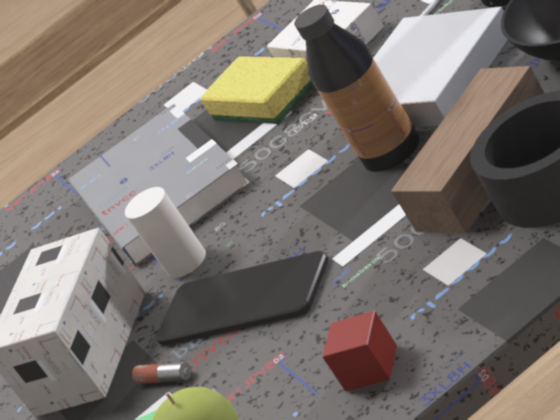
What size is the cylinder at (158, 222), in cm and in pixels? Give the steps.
Actual size: about 7.8 cm
Endpoints: (138, 194), (192, 271)
Apparent size = sqrt((192 - 138)^2 + (271 - 194)^2) = 94 px
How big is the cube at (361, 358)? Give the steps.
Actual size: about 4.9 cm
Endpoints: (350, 318), (369, 384)
Apparent size = sqrt((369 - 350)^2 + (384 - 318)^2) = 69 px
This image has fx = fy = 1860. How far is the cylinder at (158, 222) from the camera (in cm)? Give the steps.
Depth = focal length * actual size / apparent size = 1860 * 7.8 / 94 = 154.3 cm
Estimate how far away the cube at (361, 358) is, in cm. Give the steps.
Depth = focal length * actual size / apparent size = 1860 * 4.9 / 69 = 132.1 cm
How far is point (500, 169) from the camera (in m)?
1.35
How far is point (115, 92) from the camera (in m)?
3.67
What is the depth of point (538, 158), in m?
1.42
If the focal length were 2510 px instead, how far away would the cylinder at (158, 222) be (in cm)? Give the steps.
Depth = focal length * actual size / apparent size = 2510 * 7.8 / 94 = 208.3 cm
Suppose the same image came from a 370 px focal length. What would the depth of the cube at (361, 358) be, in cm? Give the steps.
Depth = focal length * actual size / apparent size = 370 * 4.9 / 69 = 26.3 cm
